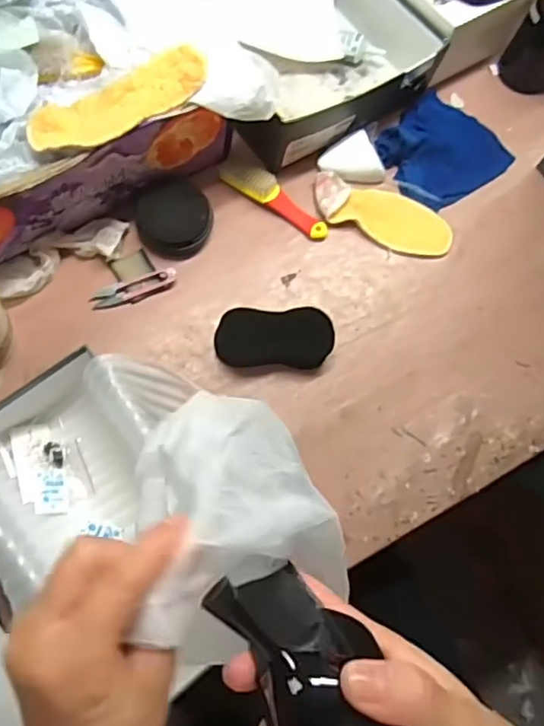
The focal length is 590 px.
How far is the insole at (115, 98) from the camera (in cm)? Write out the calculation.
Opposite edges: (29, 145), (206, 65)
Real size: about 20.5 cm
Size in the image = sqrt((206 - 29)^2 + (145 - 65)^2) = 194 px
Depth = focal length * real size / size in the image = 590 * 20.5 / 194 = 62.3 cm
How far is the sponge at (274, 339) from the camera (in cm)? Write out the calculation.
Opposite edges: (213, 339), (335, 339)
Real size: about 13.8 cm
Size in the image = 335 - 213 = 122 px
Depth = focal length * real size / size in the image = 590 * 13.8 / 122 = 66.7 cm
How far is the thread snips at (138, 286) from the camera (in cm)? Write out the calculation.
Opposite edges: (90, 304), (176, 275)
Real size: about 10.7 cm
Size in the image = sqrt((176 - 90)^2 + (304 - 275)^2) = 91 px
Depth = focal length * real size / size in the image = 590 * 10.7 / 91 = 69.4 cm
